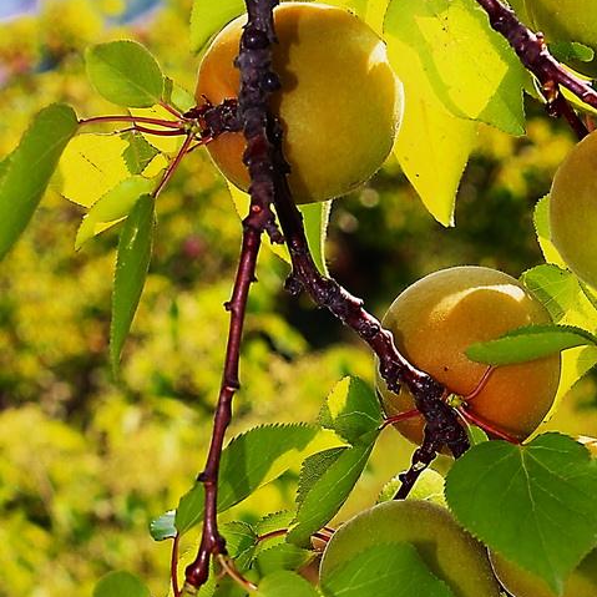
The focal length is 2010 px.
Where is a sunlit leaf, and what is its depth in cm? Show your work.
Pixel: (131, 271)
Opposite edges: (112, 367), (146, 196)
Size in pixels = √((146 - 112)² + (367 - 196)²) = 174 px
True size ≈ 3.8 cm
Distance from the camera = focal length × true size / size in pixels = 2010 × 3.8 / 174 = 43.9 cm
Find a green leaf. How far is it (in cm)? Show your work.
Pixel: (430, 135)
Opposite edges: (405, 38), (450, 224)
Size in pixels = √((450 - 405)² + (224 - 38)²) = 191 px
True size ≈ 4.8 cm
Distance from the camera = focal length × true size / size in pixels = 2010 × 4.8 / 191 = 50.5 cm
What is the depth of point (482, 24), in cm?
44.8
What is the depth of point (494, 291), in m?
0.490
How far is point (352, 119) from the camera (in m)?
0.468
